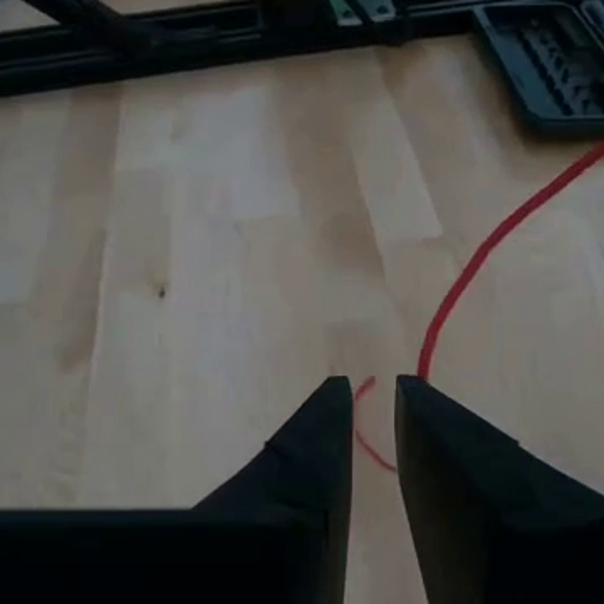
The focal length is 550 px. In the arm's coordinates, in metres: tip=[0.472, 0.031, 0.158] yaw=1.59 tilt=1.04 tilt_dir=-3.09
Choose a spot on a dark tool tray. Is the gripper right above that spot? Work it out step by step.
Dark tool tray: at (596, 64)
Where the gripper would land: (369, 578)
Offset right in the picture ≈ 0.194 m
Offset up in the picture ≈ 0.350 m
Picture right, in the arm's axes = (cos(yaw), sin(yaw)) = (cos(1.59), sin(1.59)) = (-0.019, 1.000)
Picture up, in the arm's axes = (-sin(yaw), cos(yaw)) = (-1.000, -0.019)
Move = offset right * picture right + offset up * picture up = 0.194 * (-0.019, 1.000) + 0.350 * (-1.000, -0.019) = (-0.354, 0.187) m
New position = tip + move = (0.472, 0.031) + (-0.354, 0.187) = (0.118, 0.218) m
Distance to move = sqrt((-0.354)^2 + 0.187^2) = 0.400 m
Lined up (within 0.02 m)? 0.400 >= 0.02, so no
